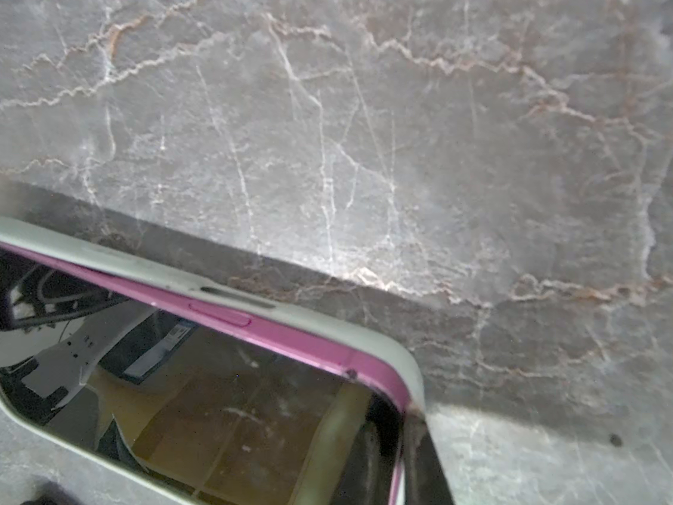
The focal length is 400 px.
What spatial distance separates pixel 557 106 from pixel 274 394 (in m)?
0.102

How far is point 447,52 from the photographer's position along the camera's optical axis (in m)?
0.078

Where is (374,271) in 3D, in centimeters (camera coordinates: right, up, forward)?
(1.0, -0.4, 10.1)

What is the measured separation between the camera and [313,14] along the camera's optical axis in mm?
86

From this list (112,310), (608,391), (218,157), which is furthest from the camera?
(112,310)

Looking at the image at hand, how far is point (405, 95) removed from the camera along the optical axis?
0.084 m

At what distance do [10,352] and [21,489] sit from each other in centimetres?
8.7

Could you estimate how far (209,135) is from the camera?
108mm

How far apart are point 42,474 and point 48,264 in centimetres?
11.3

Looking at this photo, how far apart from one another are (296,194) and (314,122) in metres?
0.018

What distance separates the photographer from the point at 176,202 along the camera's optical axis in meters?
0.119

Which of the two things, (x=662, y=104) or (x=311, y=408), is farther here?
(x=311, y=408)

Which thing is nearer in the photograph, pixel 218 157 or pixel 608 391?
pixel 608 391

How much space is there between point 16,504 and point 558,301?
9.76 inches

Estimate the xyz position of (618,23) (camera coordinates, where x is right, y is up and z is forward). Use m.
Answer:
(0.051, 0.039, 0.064)

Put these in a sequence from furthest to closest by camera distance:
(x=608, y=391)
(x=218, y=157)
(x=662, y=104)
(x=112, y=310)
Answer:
(x=112, y=310), (x=218, y=157), (x=608, y=391), (x=662, y=104)

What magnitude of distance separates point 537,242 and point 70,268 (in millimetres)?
128

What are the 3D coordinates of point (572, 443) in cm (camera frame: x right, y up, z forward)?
(5.7, -4.3, 9.6)

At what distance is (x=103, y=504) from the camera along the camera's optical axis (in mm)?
186

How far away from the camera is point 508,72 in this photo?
74 mm

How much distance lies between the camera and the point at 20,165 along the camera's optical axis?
0.458 feet

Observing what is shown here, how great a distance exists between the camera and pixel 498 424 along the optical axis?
0.334 feet
